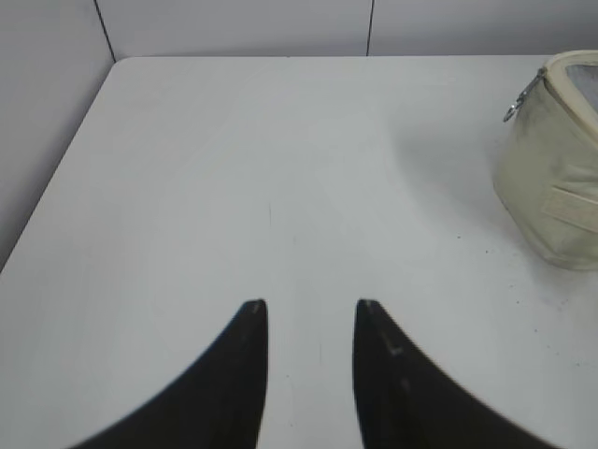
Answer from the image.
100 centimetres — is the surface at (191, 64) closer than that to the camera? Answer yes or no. yes
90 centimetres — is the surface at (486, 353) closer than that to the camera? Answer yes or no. yes
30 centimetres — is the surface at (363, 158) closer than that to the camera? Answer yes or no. no
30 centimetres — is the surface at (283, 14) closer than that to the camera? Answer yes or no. no
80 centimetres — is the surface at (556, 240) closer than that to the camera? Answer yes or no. yes
